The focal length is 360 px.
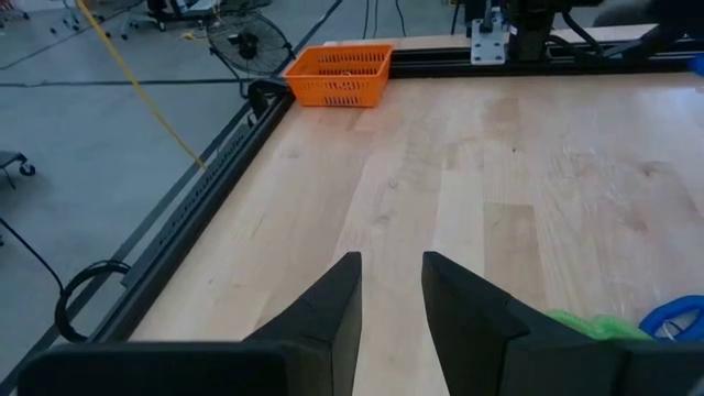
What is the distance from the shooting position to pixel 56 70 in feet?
12.26

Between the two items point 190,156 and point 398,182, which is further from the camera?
point 190,156

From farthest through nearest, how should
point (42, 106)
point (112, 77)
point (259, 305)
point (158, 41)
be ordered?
1. point (158, 41)
2. point (112, 77)
3. point (42, 106)
4. point (259, 305)

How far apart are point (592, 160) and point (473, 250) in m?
0.19

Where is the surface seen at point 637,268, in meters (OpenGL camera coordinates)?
(0.235, -0.056, -0.292)

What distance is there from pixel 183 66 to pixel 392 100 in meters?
3.39

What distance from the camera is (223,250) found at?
37.5cm

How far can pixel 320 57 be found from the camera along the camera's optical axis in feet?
2.01

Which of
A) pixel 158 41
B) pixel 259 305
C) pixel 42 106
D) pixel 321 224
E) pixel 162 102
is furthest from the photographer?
pixel 158 41

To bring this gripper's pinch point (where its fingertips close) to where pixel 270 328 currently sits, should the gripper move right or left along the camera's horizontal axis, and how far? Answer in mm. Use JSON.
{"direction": "left", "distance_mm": 25}

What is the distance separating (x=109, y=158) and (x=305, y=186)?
96.30 inches

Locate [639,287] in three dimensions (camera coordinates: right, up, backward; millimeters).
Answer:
(227, -69, -281)

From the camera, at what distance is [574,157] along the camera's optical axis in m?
0.40

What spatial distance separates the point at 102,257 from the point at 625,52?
2015mm

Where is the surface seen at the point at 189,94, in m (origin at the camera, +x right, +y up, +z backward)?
(-1.323, 0.863, -2.836)

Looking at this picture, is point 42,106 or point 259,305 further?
point 42,106

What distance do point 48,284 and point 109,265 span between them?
0.65 metres

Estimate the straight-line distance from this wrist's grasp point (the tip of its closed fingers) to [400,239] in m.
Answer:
0.24

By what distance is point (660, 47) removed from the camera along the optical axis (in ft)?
1.58

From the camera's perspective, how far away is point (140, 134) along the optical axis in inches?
97.69

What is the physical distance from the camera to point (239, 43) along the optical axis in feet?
7.85

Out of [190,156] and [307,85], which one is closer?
[307,85]

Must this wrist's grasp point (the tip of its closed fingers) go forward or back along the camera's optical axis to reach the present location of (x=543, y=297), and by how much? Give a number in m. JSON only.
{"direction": "forward", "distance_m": 0.177}

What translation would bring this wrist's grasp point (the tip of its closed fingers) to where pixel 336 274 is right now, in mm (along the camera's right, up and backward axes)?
(-15, 1, 22)

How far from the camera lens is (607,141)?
0.41 m

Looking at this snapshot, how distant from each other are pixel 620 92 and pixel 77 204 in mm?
2479

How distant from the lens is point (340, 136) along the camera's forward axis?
49.6 centimetres
